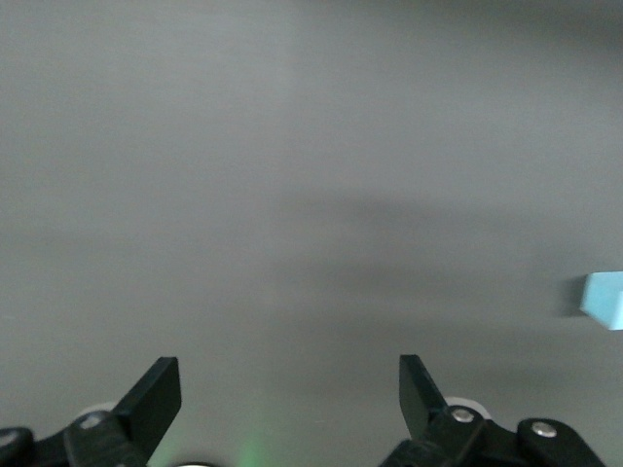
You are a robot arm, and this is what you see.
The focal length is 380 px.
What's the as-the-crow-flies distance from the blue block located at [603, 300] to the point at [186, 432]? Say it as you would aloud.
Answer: Twenty-seven inches.
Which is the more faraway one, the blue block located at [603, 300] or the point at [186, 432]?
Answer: The point at [186, 432].
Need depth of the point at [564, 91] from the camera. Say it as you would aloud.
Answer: Nineteen inches.
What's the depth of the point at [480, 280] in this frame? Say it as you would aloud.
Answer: Twenty-two inches.
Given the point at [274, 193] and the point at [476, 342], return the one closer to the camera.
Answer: The point at [274, 193].
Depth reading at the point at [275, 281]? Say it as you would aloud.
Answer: Twenty-two inches.
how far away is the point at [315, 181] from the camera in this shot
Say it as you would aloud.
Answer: Twenty inches.
